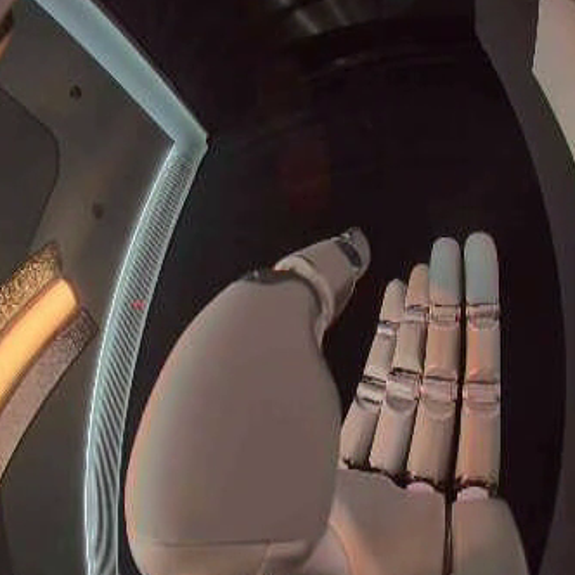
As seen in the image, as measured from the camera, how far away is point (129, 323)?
1222 mm

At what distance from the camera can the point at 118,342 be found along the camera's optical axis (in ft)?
3.823

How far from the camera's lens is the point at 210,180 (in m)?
1.433

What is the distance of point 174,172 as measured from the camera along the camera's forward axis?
1.528 meters

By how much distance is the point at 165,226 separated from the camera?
144.7 centimetres

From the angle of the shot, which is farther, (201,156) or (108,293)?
(201,156)

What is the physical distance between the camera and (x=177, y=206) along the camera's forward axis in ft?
4.985

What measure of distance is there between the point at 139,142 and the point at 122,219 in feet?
1.515

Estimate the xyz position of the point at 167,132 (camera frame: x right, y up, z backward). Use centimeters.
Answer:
(-89.4, 92.5, -152.2)

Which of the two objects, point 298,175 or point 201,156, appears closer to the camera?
point 298,175

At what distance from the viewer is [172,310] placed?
1.156 m

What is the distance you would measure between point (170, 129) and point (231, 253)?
1.151m

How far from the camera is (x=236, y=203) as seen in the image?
3.810 ft

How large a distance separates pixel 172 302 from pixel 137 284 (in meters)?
0.325

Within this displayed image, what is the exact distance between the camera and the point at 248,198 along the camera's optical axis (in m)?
1.119

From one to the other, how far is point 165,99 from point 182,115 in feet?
0.571

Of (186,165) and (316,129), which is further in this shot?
(186,165)

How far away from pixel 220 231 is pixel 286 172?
0.388 meters

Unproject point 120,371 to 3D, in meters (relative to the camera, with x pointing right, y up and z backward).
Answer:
(-0.974, -0.343, -1.141)

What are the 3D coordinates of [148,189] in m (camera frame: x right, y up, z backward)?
(-0.931, 0.541, -1.411)

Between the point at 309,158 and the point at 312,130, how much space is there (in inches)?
6.62
